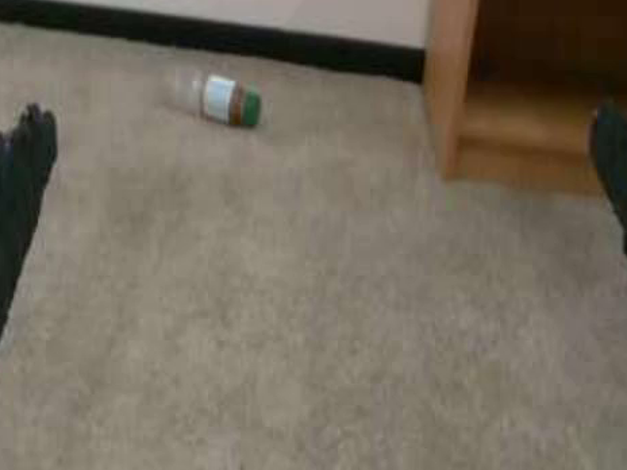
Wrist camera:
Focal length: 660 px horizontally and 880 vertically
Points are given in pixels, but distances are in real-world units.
A straight line from point (320, 409) to point (618, 2) would be eighty-six centimetres long.
A straight line from point (512, 455) to point (130, 380) would be thirty-six centimetres long.
A straight line from point (279, 143) to point (91, 116) would be thirty centimetres long.
In this photo, of point (320, 409) and point (91, 116), the more distant one is point (91, 116).
The camera is separated from point (618, 2) by one hundred seventeen centimetres.
In this image, the depth of point (512, 455) is roughly sixty-four centimetres.
